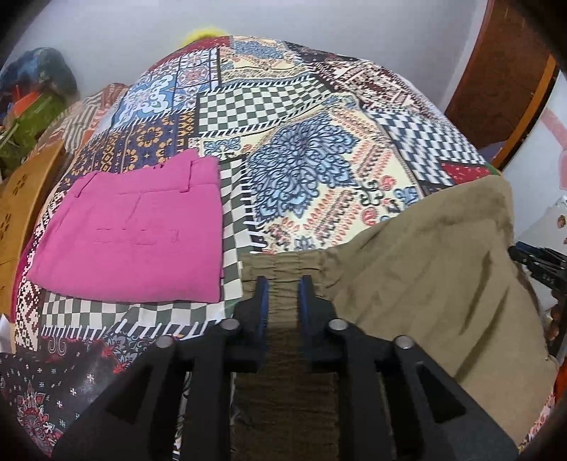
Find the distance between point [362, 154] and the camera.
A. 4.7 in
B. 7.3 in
B. 7.3 in

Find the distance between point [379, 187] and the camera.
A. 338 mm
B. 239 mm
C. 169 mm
C. 169 mm

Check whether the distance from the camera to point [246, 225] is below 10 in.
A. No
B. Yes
B. Yes

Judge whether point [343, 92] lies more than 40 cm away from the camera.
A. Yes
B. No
B. No

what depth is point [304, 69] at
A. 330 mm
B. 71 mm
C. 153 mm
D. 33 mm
A. 330 mm

